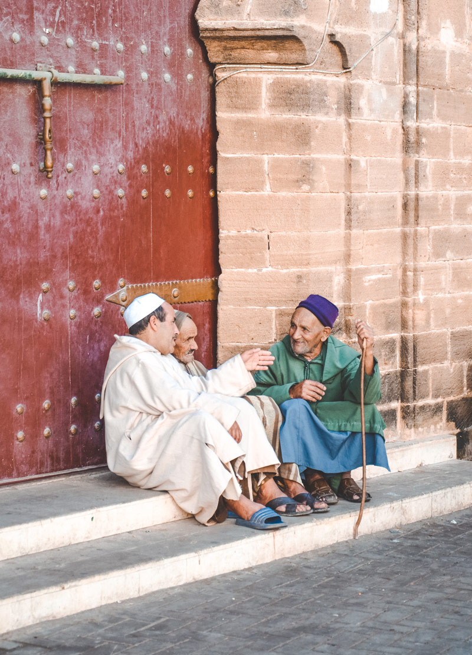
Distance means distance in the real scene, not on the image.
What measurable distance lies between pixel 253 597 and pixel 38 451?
1712 millimetres

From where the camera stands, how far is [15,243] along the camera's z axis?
541cm

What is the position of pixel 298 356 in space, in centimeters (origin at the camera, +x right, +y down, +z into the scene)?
(39, 18, 607)

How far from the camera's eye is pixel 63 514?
15.9 feet

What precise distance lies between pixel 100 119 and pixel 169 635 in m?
3.04

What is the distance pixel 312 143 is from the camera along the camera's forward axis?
6.29 metres

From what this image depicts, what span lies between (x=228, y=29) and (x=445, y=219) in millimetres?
2196

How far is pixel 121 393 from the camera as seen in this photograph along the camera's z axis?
5.32m

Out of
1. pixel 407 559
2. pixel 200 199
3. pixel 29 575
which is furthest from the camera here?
pixel 200 199

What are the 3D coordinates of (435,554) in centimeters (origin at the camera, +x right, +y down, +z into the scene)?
(109, 124, 535)

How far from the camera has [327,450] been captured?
19.3ft

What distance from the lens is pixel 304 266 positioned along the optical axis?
6.37 meters

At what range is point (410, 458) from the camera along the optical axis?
689cm

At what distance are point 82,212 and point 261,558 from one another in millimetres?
2206

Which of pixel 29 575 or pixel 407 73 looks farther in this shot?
pixel 407 73

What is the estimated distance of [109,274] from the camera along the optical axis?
5840mm

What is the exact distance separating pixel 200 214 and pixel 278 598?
2.67m

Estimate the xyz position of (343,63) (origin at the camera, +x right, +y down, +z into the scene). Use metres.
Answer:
(0.70, -1.73, 6.45)

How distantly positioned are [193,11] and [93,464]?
9.37 feet

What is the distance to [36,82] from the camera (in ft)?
17.7

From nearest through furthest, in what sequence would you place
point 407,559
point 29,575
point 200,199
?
point 29,575
point 407,559
point 200,199

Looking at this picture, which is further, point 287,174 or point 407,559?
point 287,174

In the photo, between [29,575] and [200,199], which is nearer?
[29,575]
